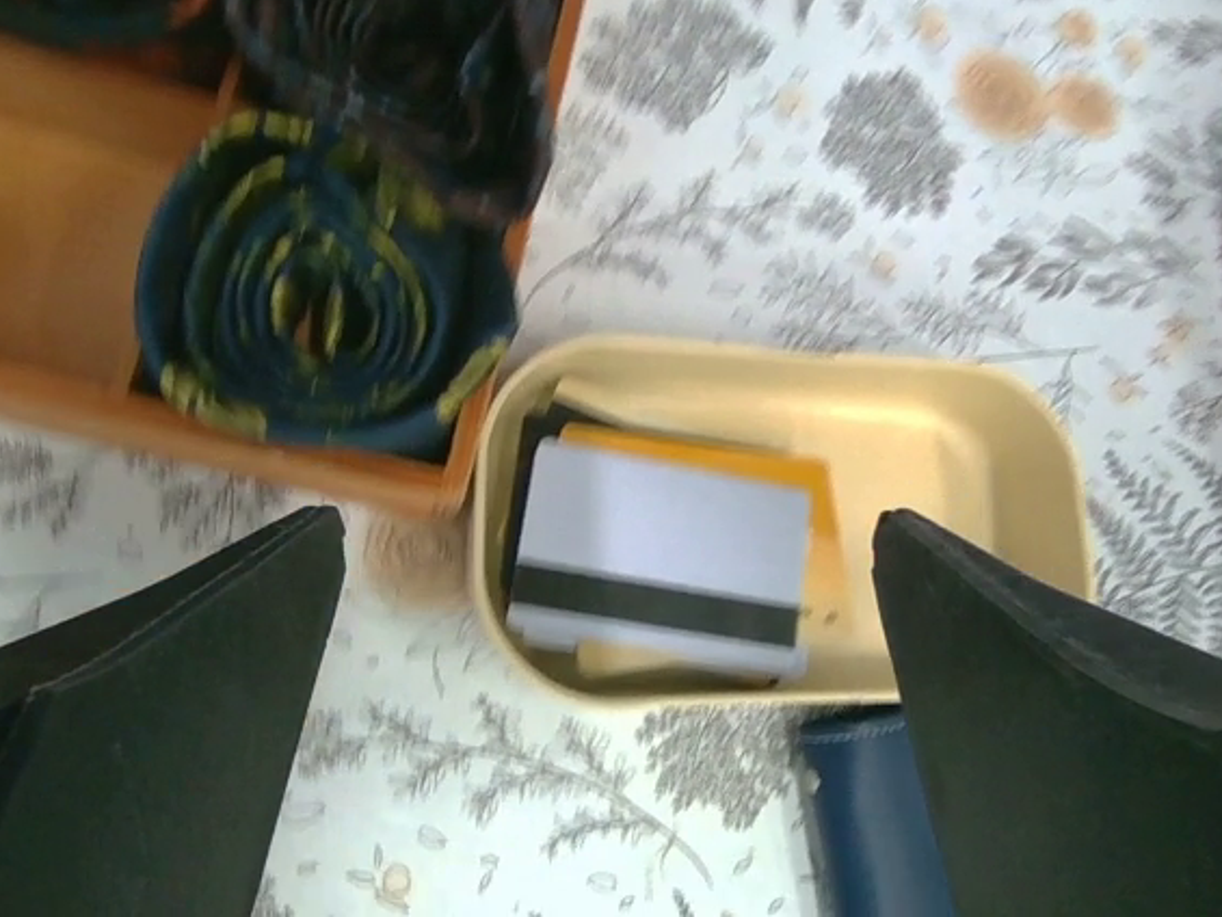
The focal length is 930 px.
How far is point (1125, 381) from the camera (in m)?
0.357
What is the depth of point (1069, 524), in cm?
29.2
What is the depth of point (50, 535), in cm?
25.5
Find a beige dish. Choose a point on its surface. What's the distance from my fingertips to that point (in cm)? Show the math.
Where the fingertips would meet: at (609, 525), depth ≈ 14.9 cm
Beige dish: at (939, 440), depth ≈ 32.5 cm
Ahead = object depth - fingertip depth = 32.5 - 14.9 = 17.6 cm
Right of the fingertips ≈ 11.3 cm
Down from the fingertips ≈ -0.7 cm
Distance = √(ahead² + right² + down²) = √(17.6² + 11.3² + (-0.7)²) = 20.9 cm
